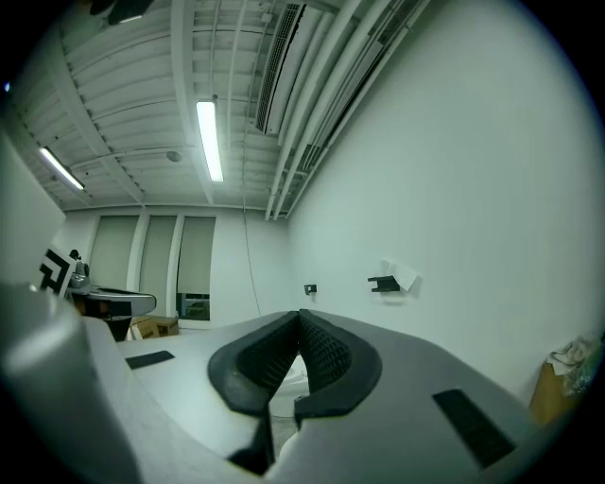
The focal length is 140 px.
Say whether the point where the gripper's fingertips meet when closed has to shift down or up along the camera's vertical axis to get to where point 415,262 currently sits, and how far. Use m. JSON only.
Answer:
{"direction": "down", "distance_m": 0.065}

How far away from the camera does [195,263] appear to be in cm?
231.3

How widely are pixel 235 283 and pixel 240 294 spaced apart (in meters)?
0.221

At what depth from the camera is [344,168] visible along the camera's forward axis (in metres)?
1.248

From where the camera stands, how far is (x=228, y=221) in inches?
106.89

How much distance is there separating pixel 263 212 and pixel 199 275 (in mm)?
1794

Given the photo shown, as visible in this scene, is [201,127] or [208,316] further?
[208,316]

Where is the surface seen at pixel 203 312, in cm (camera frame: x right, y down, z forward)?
(-171.2, 128.3, 211.4)

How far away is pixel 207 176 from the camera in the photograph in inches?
74.66

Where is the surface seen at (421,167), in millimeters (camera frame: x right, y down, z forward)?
(651, -391, 587)

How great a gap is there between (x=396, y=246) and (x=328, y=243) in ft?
2.597

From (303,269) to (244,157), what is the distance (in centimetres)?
184.8

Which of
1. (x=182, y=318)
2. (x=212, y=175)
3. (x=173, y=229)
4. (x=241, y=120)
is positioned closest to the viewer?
(x=241, y=120)

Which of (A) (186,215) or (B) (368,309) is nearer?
(B) (368,309)

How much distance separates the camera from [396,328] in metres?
0.692

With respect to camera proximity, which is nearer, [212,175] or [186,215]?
[212,175]

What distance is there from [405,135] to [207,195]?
9.077 ft

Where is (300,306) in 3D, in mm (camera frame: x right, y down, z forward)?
(0, 1076, 2200)

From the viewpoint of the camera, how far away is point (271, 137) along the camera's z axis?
1.588 m

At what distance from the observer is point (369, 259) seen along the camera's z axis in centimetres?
97.0

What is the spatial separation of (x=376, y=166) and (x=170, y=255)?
10.889 ft

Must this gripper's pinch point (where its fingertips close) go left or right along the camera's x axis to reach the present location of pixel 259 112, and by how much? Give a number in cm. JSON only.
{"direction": "left", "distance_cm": 39.9}

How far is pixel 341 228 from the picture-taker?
1.301 meters

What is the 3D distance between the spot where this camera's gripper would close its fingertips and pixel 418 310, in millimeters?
858

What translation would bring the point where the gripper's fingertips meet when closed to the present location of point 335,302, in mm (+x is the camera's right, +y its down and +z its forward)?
(353, 567, 1225)

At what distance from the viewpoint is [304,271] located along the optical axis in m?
2.095

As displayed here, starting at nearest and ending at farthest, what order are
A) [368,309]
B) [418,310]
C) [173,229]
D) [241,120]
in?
[418,310]
[368,309]
[241,120]
[173,229]
